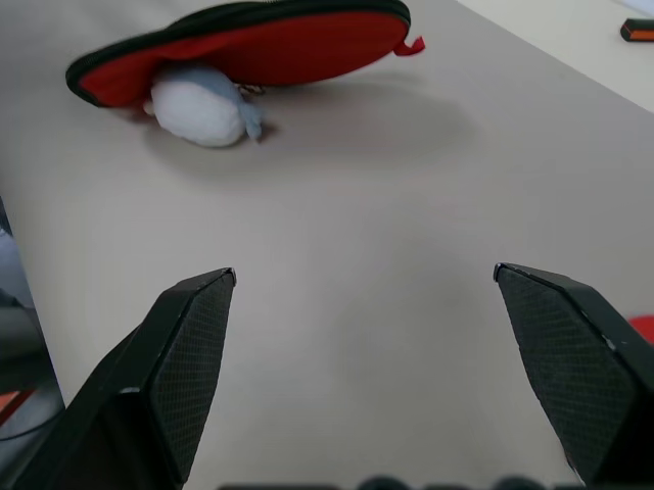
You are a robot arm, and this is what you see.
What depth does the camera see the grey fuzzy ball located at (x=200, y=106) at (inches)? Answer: 10.7 inches
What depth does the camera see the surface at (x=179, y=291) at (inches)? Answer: 3.1 inches
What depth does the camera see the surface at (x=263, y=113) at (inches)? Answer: 12.8 inches
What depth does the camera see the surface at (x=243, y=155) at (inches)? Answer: 11.9 inches
